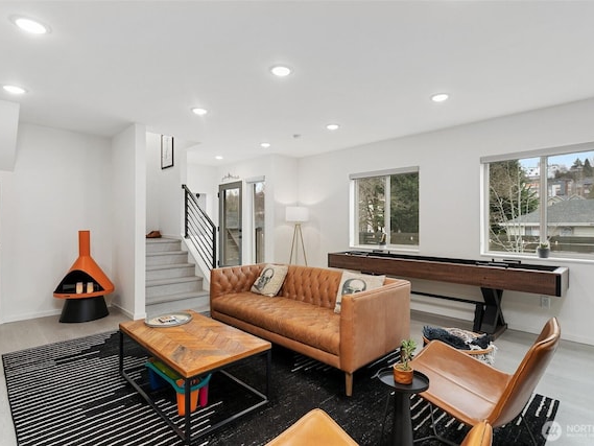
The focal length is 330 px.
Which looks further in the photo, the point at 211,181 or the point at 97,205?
the point at 211,181

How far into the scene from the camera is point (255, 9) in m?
2.00

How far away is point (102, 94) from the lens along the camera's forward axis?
11.1ft

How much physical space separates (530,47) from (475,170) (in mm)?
1998

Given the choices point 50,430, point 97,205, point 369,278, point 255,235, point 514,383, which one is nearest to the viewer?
point 514,383

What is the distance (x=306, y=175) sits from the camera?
254 inches

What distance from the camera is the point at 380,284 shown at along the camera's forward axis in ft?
9.84

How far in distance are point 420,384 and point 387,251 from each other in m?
3.63

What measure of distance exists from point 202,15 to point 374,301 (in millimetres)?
2311

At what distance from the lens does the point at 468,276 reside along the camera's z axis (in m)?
3.66

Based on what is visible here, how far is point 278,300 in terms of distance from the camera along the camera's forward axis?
379cm

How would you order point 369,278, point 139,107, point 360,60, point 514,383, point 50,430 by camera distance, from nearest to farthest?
point 514,383 → point 50,430 → point 360,60 → point 369,278 → point 139,107

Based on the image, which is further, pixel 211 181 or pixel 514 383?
pixel 211 181

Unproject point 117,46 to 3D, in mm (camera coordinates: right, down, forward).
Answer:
(-1294, -1273, 2440)

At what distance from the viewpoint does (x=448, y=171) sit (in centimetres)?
445

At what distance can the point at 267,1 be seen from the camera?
6.33ft

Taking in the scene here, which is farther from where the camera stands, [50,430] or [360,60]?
[360,60]

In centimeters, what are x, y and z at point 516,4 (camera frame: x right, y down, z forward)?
(128, -128, 193)

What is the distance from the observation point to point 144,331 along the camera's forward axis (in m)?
2.64

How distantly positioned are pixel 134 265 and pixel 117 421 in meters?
2.44

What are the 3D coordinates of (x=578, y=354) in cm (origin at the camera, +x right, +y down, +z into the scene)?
(274, 128, 319)

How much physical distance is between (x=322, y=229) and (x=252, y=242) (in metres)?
1.71

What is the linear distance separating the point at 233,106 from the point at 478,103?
265 cm
